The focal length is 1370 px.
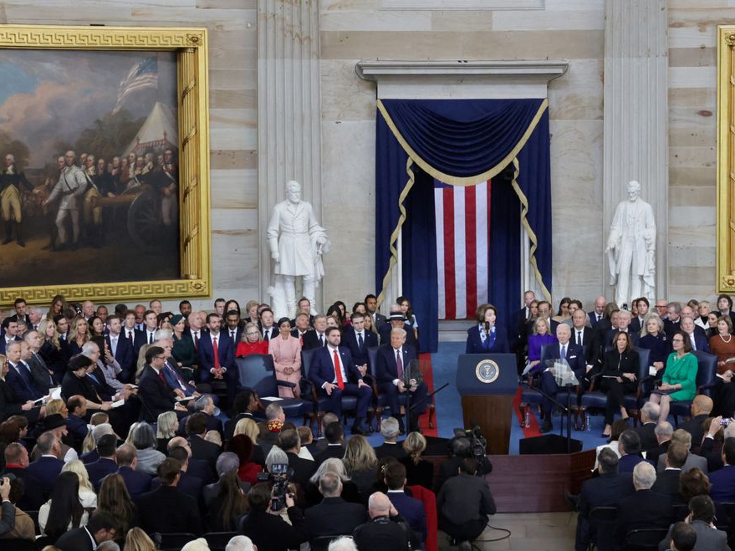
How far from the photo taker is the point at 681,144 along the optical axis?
22131mm

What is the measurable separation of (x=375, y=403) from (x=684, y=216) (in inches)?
284

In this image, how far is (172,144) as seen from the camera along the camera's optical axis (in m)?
22.5

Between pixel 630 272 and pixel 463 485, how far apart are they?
360 inches

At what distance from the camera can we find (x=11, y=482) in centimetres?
1074

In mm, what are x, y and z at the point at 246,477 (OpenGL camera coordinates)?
(-1093, -1821, -12413)

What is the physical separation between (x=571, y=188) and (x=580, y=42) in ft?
7.96

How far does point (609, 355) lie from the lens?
17740mm

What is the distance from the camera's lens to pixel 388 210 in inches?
886

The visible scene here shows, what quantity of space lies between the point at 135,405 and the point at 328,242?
5711 millimetres

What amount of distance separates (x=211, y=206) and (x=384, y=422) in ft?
32.7

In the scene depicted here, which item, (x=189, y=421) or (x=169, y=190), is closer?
(x=189, y=421)

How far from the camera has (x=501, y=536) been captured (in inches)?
547

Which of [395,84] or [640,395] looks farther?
[395,84]

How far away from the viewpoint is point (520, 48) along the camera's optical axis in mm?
22553

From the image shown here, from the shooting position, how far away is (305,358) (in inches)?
705

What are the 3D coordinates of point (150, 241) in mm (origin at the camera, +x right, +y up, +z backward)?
(-3532, 561, -22481)

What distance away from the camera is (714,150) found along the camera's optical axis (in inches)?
869

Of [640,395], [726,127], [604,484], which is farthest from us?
[726,127]

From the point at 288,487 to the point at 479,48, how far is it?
12693 mm

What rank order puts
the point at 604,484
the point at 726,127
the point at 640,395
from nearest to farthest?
the point at 604,484, the point at 640,395, the point at 726,127

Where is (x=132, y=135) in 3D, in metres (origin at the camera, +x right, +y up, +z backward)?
(-3.78, 2.26, -22.18)
